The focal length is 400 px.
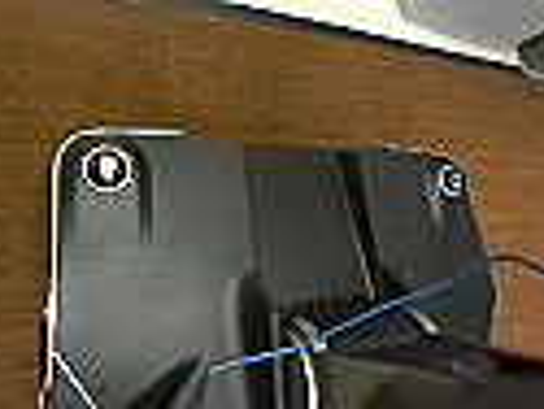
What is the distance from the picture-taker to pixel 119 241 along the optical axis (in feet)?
1.430

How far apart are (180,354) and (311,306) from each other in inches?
7.31

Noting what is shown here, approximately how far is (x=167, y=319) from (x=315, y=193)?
0.952ft

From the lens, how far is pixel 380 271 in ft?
1.864

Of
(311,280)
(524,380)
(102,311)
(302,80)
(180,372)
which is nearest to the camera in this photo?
(180,372)

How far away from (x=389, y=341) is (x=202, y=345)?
0.202 m

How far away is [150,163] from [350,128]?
0.422 metres

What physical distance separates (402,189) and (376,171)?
0.171ft

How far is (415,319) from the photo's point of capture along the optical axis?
0.464m

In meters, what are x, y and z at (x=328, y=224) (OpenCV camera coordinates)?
(0.084, 0.029, 0.593)

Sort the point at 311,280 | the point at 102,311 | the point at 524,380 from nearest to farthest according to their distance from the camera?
the point at 524,380 < the point at 102,311 < the point at 311,280

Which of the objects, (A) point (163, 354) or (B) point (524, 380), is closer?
(B) point (524, 380)

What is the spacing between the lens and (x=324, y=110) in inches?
30.65

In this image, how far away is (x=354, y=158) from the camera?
61.9cm

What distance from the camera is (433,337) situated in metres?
0.442

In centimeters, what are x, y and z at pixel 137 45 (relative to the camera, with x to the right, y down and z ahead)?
(-25.2, -29.7, 73.1)

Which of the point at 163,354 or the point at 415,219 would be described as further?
the point at 415,219

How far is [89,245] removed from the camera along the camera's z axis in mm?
423

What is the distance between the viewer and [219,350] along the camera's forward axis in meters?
0.437

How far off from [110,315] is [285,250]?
0.236m

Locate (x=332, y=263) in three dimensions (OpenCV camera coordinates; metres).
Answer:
(0.087, 0.085, 0.570)

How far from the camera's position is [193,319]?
440 mm

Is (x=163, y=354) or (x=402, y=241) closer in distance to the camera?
(x=163, y=354)
